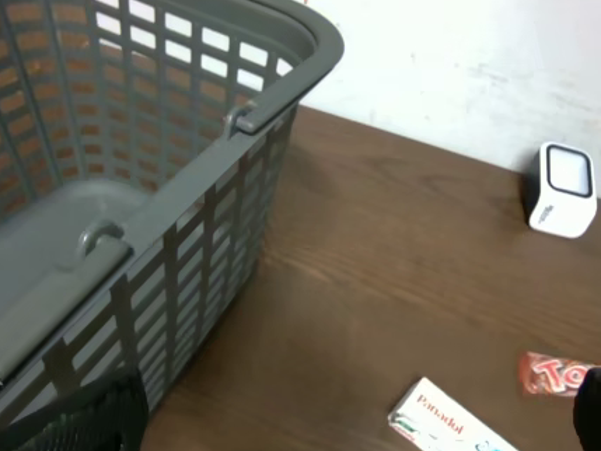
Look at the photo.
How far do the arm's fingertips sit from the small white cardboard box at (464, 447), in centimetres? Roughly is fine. 35
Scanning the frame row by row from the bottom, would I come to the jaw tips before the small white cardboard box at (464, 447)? no
